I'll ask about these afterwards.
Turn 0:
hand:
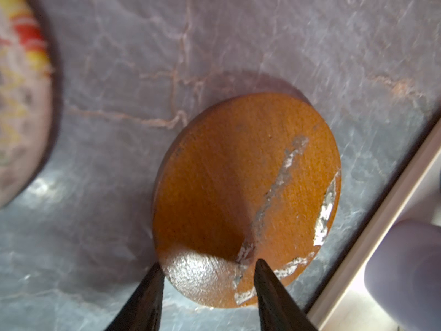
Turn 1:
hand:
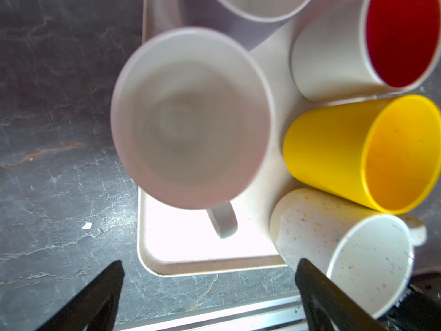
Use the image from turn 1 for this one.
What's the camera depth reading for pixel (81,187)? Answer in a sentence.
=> It's roughly 17.0 centimetres from the lens.
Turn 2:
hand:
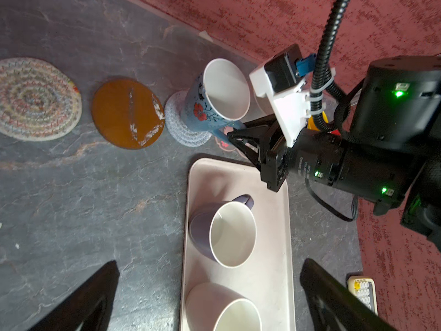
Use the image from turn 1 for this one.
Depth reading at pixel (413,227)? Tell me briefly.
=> Estimated at 17.8 centimetres.
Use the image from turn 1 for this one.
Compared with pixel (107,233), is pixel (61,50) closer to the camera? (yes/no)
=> Yes.
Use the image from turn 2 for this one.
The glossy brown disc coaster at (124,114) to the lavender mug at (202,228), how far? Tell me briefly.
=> Around 20.5 centimetres, point to point.
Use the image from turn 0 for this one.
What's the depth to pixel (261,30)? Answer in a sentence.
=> Its depth is about 8.7 centimetres.
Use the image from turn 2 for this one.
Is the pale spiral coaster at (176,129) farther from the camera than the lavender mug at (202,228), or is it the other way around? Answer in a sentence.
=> The pale spiral coaster lies farther out.
